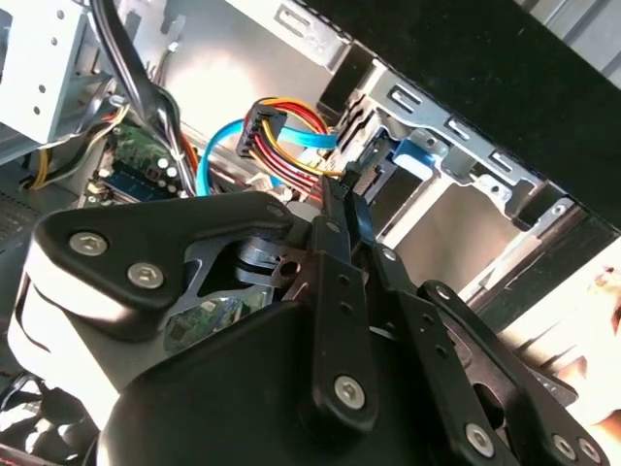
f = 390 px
Is point column 81, row 101 less than 300 millimeters away from where the picture was taken? Write 1 for yes and 0 for no.
1
what depth is point column 139, row 44 at
A rough figure will do. Answer in a sentence.
The estimated depth of point column 139, row 44 from the camera is 234 millimeters.
Which of point column 89, row 77 and point column 318, row 17 is at the greater distance from the camera? Answer in a sentence.
Of point column 89, row 77 and point column 318, row 17, the more distant from the viewpoint is point column 89, row 77.
Estimate depth: point column 403, row 276. A rough figure will do. Answer in a sentence.
The distance from the camera to point column 403, row 276 is 118 millimeters.
